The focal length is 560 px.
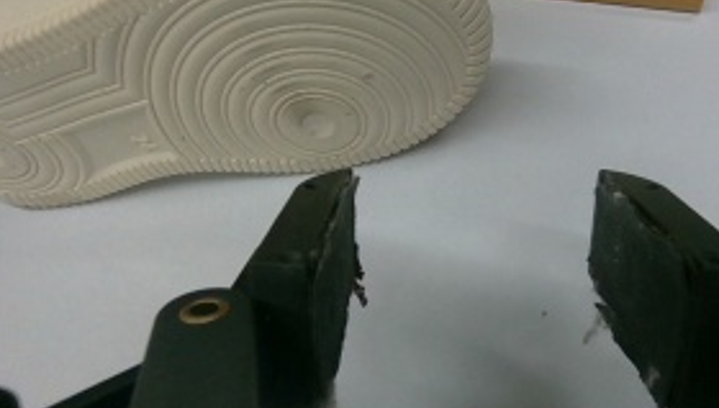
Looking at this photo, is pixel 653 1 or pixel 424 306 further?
pixel 653 1

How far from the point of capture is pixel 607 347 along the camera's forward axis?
121 millimetres

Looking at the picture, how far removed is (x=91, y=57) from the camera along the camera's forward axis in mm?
136

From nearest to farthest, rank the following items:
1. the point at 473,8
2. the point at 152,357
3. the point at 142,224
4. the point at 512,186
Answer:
the point at 152,357 < the point at 473,8 < the point at 512,186 < the point at 142,224

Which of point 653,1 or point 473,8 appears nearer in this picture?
point 473,8

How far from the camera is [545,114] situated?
0.535 feet

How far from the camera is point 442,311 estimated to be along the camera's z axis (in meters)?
0.136

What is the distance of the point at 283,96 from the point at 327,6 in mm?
29

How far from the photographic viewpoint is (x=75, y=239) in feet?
0.578

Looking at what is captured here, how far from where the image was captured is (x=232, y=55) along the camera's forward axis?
13.4 centimetres

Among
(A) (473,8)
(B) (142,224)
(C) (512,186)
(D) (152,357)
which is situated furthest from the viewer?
(B) (142,224)

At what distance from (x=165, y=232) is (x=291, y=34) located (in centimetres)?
7.4

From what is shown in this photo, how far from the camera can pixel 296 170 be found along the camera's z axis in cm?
16.8

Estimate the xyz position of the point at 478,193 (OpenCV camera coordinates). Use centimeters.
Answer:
(3.3, -0.3, 15.3)

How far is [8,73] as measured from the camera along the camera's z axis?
0.139 meters

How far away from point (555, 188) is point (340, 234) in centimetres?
8.3

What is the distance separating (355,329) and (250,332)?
2.93 inches

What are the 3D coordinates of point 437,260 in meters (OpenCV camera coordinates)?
(0.021, 0.015, 0.144)

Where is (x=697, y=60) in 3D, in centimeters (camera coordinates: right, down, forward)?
(10.6, -4.5, 16.2)

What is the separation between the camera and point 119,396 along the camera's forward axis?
0.070m

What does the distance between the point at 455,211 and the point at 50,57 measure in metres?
0.105

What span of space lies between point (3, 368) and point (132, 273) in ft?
0.120

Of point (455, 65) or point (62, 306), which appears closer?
point (455, 65)
